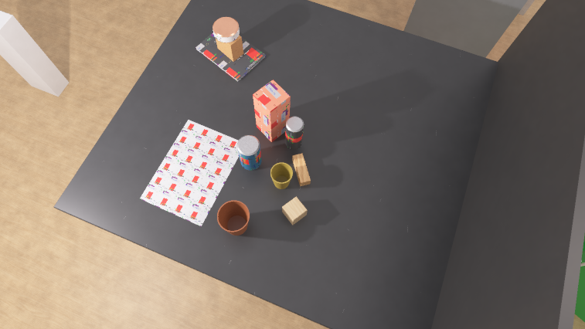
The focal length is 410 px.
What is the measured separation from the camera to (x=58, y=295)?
1.966m

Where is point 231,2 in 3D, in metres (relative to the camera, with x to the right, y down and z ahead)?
(-0.231, -0.611, 1.548)

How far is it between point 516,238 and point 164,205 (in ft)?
3.036

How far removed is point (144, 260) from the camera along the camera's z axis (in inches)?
80.21

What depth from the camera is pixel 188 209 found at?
123.9cm

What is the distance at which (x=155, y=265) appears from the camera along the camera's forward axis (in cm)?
203.0

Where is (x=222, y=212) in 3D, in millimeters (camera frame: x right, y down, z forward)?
(-196, 135, 1164)

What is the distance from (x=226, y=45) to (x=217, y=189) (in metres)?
0.489

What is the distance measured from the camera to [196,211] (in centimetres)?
123.8

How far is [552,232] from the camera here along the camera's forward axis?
0.716 metres

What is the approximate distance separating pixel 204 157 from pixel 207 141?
54 millimetres

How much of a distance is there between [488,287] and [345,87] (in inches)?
30.84

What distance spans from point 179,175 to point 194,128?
16.7 centimetres

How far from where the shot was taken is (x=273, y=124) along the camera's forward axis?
4.051 ft

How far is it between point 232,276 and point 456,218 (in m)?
0.680

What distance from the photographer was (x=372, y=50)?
1.478m

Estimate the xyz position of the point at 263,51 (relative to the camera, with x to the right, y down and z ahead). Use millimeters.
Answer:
(-102, -404, 1466)

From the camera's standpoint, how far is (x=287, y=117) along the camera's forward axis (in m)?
1.268
